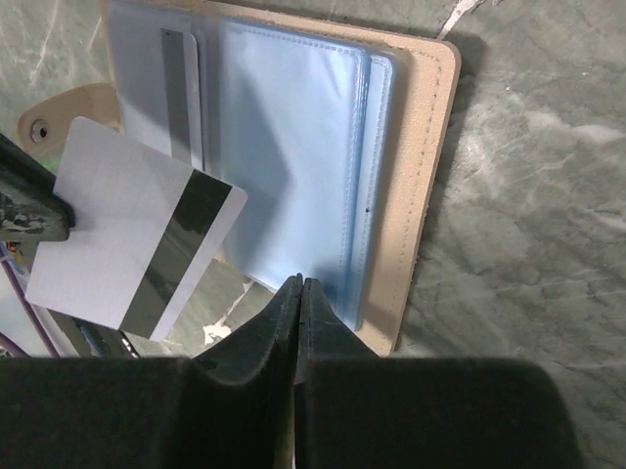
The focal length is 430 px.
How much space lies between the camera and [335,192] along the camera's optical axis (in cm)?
12.8

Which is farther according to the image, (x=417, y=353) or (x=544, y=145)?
(x=417, y=353)

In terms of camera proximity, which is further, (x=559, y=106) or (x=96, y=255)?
(x=96, y=255)

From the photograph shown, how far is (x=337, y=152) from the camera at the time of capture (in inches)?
4.77

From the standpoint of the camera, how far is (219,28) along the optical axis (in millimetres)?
137

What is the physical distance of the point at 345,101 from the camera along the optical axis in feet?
0.370

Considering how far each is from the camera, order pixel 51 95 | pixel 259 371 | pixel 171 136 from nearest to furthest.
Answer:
pixel 259 371, pixel 171 136, pixel 51 95

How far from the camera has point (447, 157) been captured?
113 millimetres

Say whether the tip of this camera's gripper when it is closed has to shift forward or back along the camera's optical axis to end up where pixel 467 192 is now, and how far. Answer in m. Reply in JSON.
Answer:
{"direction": "back", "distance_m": 0.036}

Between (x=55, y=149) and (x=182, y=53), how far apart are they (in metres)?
0.085

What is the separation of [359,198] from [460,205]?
1.10 inches

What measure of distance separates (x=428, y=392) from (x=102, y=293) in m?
0.154

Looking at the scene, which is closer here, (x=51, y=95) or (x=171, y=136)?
(x=171, y=136)

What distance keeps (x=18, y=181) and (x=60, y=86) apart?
15.0cm

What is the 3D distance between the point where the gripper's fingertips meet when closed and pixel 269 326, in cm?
5.3

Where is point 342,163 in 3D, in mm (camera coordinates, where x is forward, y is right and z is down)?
(121, 9, -20)

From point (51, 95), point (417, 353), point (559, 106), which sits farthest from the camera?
point (51, 95)

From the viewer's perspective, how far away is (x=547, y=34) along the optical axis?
8.9cm

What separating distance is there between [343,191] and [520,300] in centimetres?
5.7

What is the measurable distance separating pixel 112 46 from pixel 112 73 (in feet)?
0.039

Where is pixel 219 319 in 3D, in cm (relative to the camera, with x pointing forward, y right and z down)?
(22.4, -4.9, 4.5)

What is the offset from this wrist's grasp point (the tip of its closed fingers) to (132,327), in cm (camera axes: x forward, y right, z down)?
(2.0, -6.8, 1.9)

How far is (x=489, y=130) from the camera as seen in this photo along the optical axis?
0.104 m

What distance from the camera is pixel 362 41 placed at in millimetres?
109

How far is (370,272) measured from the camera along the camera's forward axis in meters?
0.135

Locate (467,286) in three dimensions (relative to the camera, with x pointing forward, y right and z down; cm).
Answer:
(12.3, 4.5, 1.5)

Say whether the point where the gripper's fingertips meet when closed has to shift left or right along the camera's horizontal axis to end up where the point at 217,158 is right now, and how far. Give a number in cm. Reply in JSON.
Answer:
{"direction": "left", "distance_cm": 3.2}
